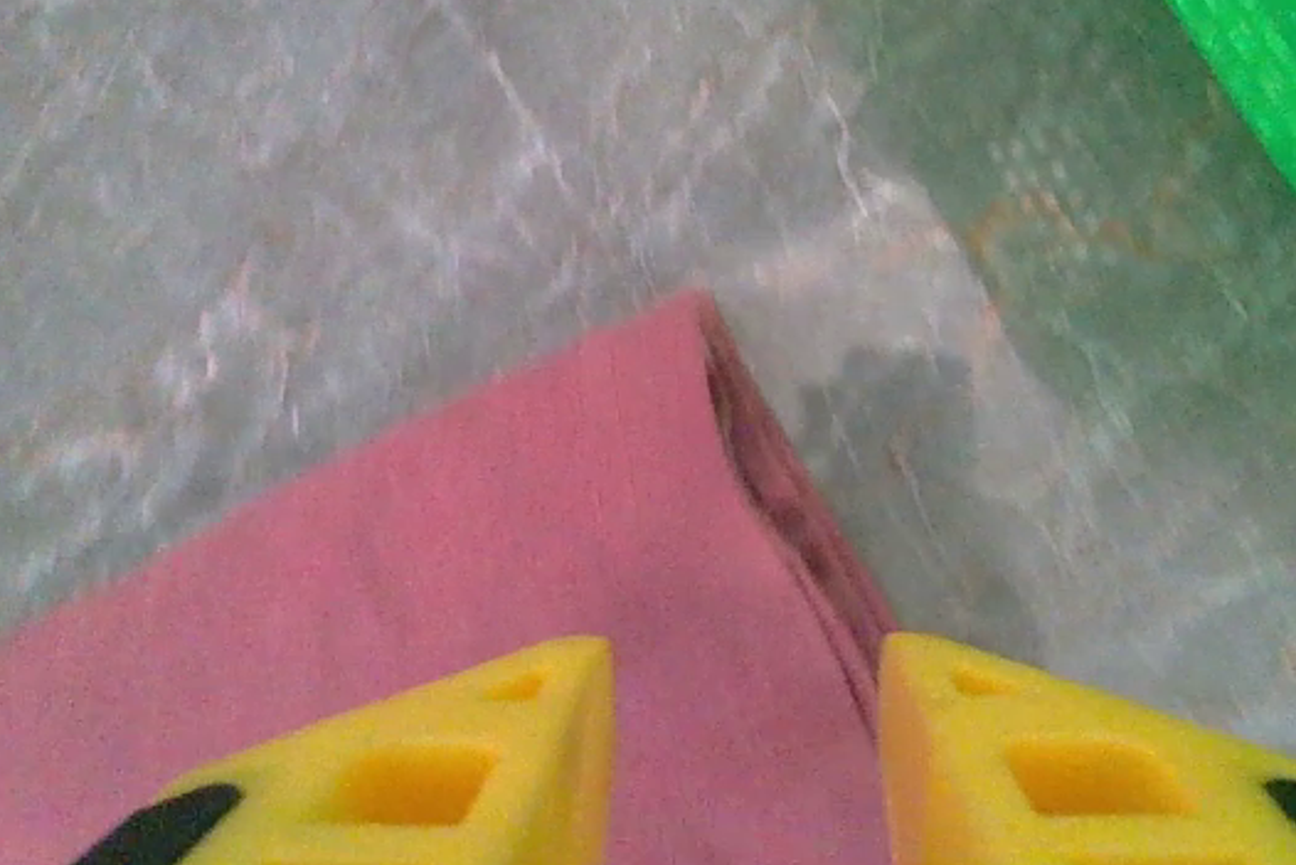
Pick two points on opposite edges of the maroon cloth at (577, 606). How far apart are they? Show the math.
Actual size ≈ 14.5 cm
Edge pixels: (65, 606), (885, 606)
Apparent size = 885 − 65 = 820 px
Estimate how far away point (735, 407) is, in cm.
15.9
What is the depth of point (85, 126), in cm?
18.8
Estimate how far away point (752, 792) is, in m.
0.158
